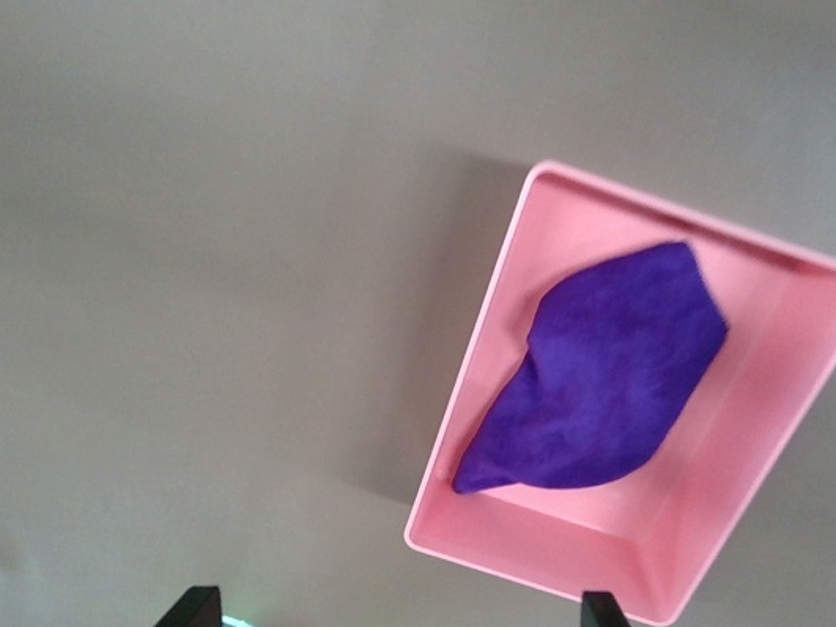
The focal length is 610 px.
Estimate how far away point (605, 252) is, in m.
0.495
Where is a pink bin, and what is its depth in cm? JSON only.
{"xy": [570, 547], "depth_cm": 56.6}
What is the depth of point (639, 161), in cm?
46.5
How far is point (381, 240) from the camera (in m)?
0.511
